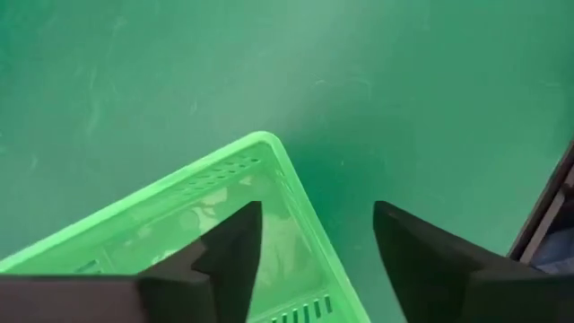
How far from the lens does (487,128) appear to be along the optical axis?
187 mm

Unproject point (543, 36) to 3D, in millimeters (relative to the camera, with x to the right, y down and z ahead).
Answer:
(162, -81, 182)

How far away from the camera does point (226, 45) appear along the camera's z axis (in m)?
0.18

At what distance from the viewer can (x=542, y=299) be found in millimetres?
40

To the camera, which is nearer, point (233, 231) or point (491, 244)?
point (233, 231)

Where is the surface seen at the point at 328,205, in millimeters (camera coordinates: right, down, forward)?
(26, 27, 190)

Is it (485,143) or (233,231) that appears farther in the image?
(485,143)

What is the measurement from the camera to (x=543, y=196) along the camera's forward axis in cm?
19.0

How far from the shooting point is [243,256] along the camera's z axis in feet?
0.26

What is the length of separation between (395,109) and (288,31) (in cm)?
8.4

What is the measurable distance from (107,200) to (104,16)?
0.12 metres

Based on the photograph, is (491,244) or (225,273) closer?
(225,273)

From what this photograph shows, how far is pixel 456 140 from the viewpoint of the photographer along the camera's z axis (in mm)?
187

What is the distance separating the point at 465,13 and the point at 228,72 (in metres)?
0.15

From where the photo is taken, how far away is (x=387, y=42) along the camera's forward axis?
0.18 meters

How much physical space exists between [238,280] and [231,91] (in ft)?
0.44

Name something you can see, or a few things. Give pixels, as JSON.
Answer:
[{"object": "green basket", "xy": [224, 215]}]

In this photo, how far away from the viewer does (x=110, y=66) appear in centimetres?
18.2
